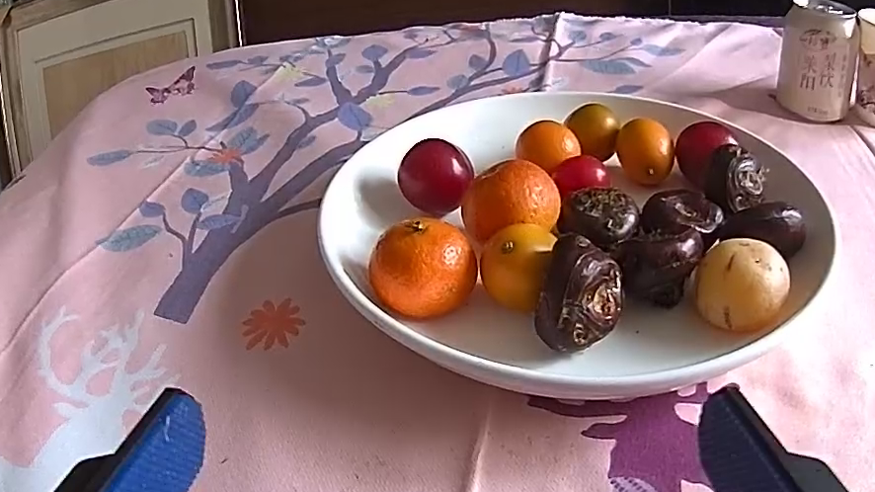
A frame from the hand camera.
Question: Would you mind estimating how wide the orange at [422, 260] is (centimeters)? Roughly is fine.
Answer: approx. 4 cm

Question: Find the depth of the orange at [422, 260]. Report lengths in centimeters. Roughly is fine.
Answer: approx. 24 cm

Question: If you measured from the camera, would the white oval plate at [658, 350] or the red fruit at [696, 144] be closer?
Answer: the white oval plate

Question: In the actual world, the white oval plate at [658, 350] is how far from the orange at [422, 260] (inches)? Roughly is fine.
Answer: approx. 4 in

